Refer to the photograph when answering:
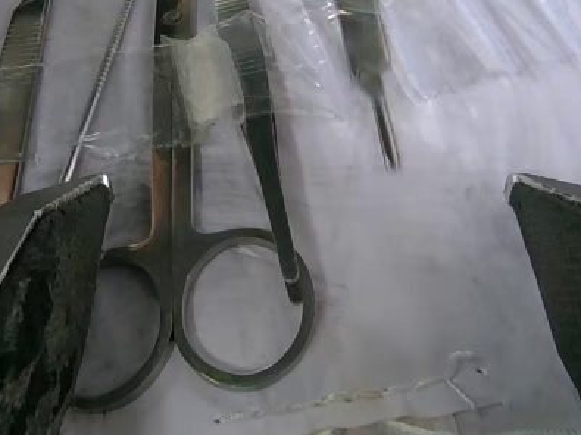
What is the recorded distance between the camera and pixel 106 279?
99mm

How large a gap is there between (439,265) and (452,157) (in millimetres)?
23

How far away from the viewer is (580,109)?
4.51 inches

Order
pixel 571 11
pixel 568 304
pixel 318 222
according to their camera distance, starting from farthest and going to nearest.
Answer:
pixel 571 11
pixel 318 222
pixel 568 304

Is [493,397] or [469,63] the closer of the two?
[493,397]

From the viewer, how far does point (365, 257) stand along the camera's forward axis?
101 millimetres

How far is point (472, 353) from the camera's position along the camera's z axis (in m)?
0.093

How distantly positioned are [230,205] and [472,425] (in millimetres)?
54

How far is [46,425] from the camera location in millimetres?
72

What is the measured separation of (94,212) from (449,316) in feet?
0.195

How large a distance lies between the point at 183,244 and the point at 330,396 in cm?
3.6

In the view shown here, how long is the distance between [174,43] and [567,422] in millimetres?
105

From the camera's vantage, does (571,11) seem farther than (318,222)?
Yes

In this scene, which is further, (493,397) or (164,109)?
(164,109)

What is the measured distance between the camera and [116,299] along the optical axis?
97mm

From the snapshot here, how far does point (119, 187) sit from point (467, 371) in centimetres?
6.9

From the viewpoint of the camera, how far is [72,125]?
118 mm

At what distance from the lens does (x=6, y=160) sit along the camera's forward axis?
0.112 meters

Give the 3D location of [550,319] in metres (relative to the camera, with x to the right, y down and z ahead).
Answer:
(0.039, 0.015, 0.090)

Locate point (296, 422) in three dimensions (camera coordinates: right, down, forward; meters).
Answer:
(0.001, 0.030, 0.087)

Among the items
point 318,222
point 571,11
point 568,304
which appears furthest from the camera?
point 571,11

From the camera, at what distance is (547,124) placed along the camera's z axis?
114mm

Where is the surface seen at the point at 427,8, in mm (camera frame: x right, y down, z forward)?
(32, -49, 133)
